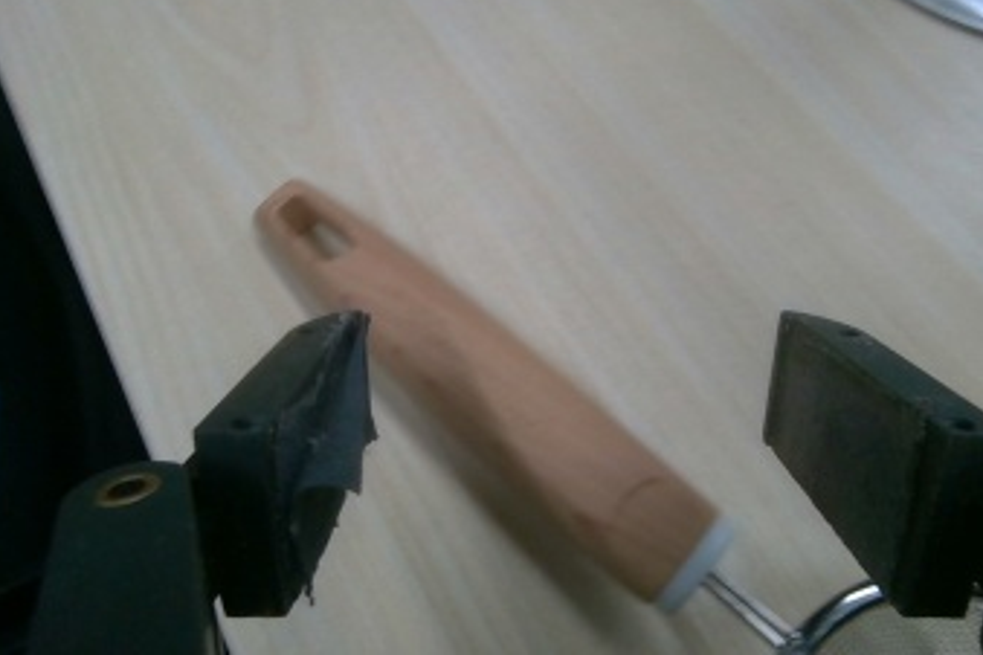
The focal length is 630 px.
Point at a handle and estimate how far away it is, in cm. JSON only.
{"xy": [642, 523], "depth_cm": 10.5}
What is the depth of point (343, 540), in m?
0.127
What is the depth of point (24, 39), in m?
0.174
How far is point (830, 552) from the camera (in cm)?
13.2
